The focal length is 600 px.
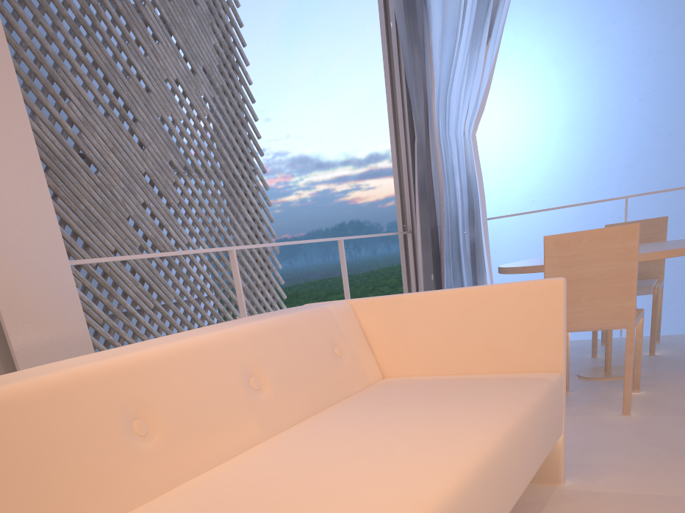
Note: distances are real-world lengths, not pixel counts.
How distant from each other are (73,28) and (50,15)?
14 cm

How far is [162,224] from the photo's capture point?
390cm

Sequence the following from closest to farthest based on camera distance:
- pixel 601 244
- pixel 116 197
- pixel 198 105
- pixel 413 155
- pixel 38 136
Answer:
pixel 601 244 → pixel 413 155 → pixel 38 136 → pixel 116 197 → pixel 198 105

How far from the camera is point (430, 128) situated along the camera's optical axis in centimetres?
261

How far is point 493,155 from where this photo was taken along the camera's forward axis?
881cm

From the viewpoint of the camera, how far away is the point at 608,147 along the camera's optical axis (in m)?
8.15

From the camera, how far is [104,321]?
3300mm

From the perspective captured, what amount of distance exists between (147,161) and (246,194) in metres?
1.07

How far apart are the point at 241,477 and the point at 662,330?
8.28m

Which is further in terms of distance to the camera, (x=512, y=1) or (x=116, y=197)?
(x=512, y=1)

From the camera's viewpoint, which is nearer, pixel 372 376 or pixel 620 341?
pixel 372 376

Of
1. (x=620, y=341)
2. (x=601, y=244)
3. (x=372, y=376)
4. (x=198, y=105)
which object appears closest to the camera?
(x=372, y=376)

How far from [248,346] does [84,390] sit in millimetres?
285

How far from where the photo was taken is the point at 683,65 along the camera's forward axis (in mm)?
7806

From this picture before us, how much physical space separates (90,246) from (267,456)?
9.51ft

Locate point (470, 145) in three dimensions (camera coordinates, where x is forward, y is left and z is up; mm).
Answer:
(2539, -466, 366)

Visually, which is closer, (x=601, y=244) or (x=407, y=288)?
(x=601, y=244)

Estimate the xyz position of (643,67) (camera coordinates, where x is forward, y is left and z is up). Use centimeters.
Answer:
(799, -330, 189)

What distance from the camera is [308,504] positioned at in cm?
52

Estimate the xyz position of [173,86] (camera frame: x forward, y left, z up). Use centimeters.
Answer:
(426, 100, 92)

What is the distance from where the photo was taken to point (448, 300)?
1.10m

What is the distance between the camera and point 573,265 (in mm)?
1437

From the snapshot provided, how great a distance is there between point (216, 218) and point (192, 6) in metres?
1.20
